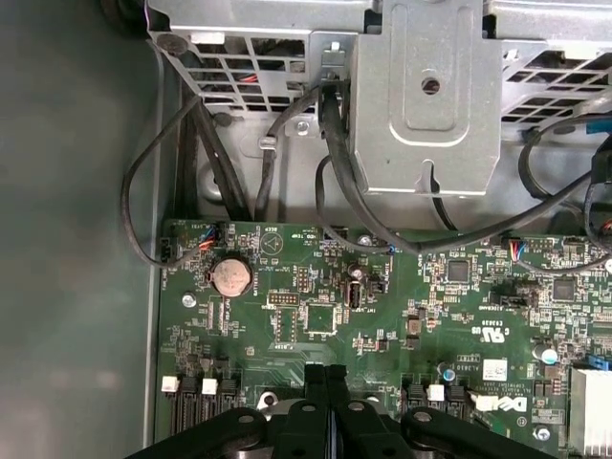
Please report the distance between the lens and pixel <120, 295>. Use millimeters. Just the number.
170
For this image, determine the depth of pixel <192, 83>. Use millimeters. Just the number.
177
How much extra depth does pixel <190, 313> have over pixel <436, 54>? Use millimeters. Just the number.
82
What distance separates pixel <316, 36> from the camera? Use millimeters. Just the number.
129
